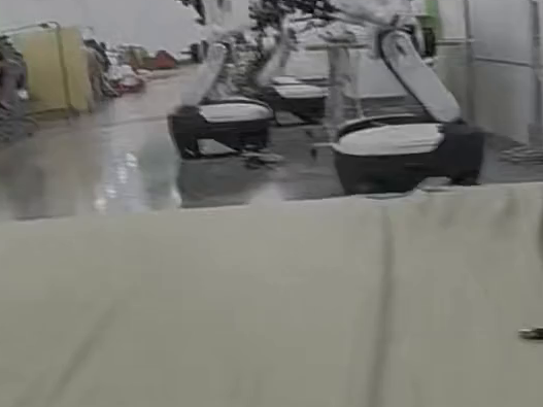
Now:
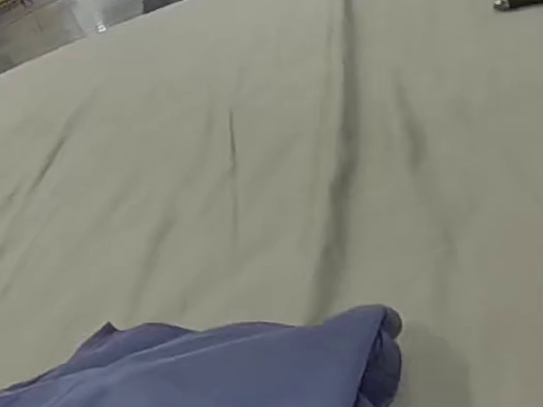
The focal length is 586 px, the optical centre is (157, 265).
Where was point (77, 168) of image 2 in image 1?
[102, 388]
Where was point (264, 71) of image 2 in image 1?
[296, 340]
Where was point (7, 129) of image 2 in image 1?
[37, 300]
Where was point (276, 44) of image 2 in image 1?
[313, 309]
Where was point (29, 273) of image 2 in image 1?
out of view
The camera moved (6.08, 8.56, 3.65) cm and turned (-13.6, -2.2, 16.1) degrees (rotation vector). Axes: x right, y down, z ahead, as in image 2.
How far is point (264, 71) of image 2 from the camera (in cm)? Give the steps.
In image 1: (296, 340)
Lens distortion: too large to triangulate
Estimated depth: about 56.9 cm
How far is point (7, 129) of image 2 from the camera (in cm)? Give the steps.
In image 1: (37, 300)
Lens distortion: too large to triangulate
Estimated depth: about 77.5 cm
